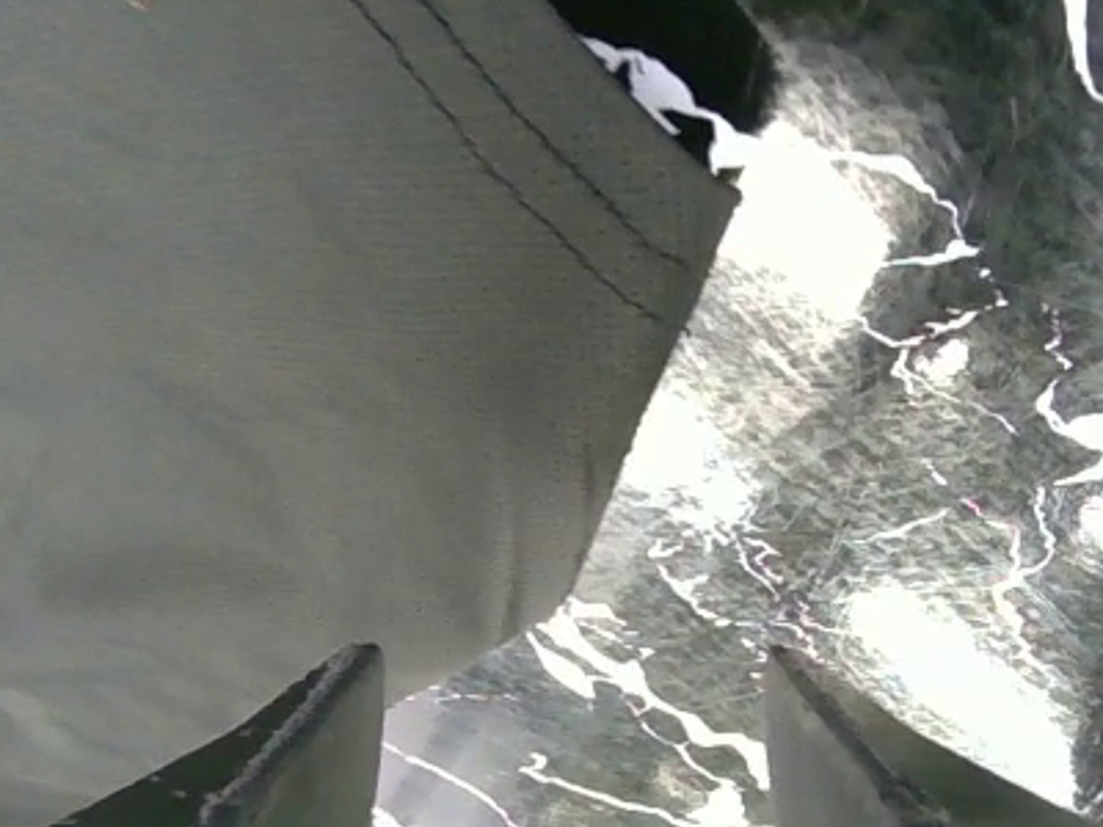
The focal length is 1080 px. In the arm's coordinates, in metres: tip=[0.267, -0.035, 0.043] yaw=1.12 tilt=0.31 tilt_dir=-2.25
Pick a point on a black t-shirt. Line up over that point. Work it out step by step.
Black t-shirt: at (103, 268)
Spot straight below the gripper: (638, 490)
Gap right in the picture ≈ -0.088 m
Gap up in the picture ≈ 0.028 m
Picture right, in the arm's axes = (cos(yaw), sin(yaw)) = (cos(1.12), sin(1.12)) = (0.436, 0.900)
Picture up, in the arm's axes = (-sin(yaw), cos(yaw)) = (-0.900, 0.436)
Move = gap right · picture right + gap up · picture up = -0.088 · (0.436, 0.900) + 0.028 · (-0.900, 0.436) = (-0.064, -0.067) m
Goal = tip + move = (0.267, -0.035) + (-0.064, -0.067) = (0.203, -0.102) m
Distance to move = √((-0.064)² + (-0.067)²) = 0.093 m
Already lined up (within 0.02 m)? 0.093 ≥ 0.02, so no
